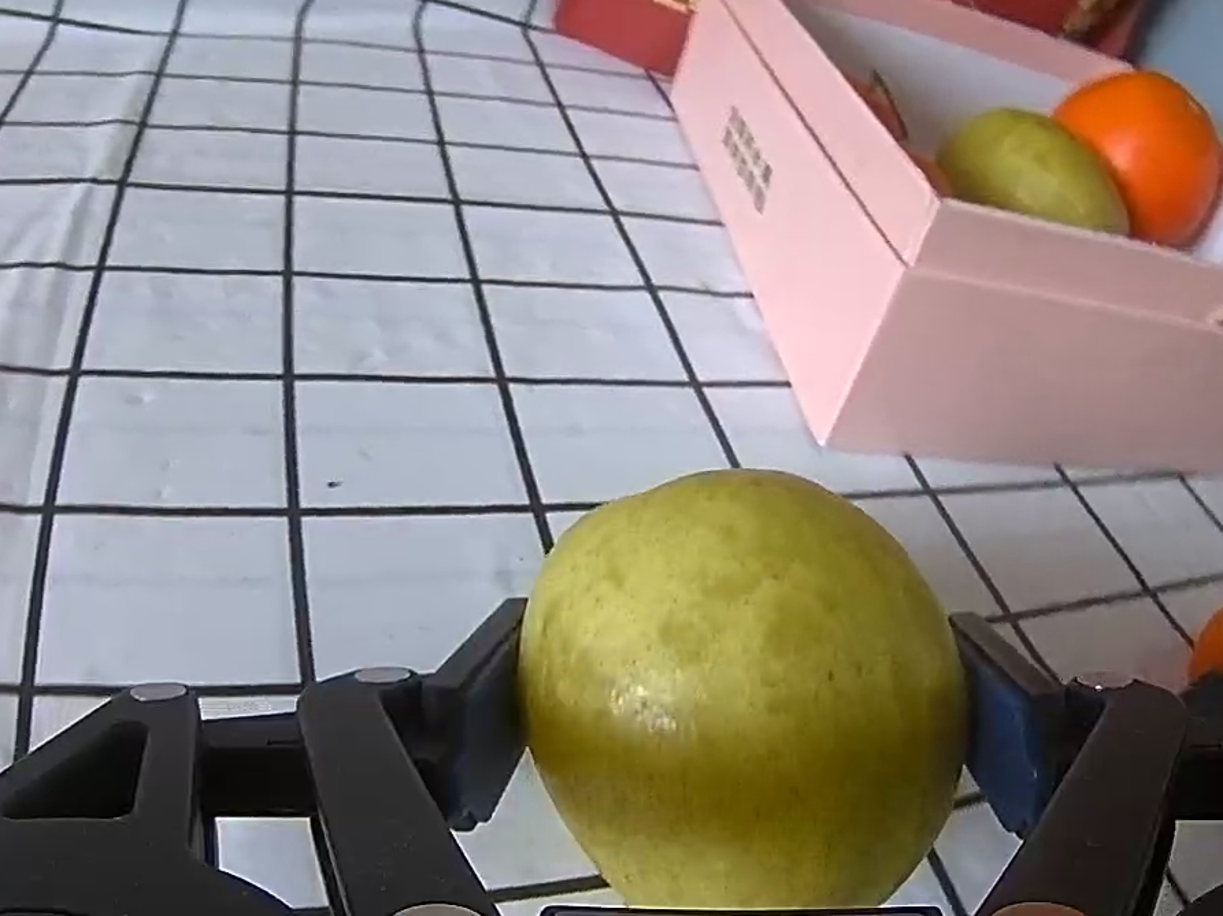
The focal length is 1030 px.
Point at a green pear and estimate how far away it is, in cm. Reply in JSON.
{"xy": [741, 688], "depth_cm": 10.3}
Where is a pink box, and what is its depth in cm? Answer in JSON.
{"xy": [1077, 359], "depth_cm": 23.7}
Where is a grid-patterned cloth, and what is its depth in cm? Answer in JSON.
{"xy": [118, 167], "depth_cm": 24.0}
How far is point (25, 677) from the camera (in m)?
0.127
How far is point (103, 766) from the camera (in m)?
0.076
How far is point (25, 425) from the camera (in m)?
0.164
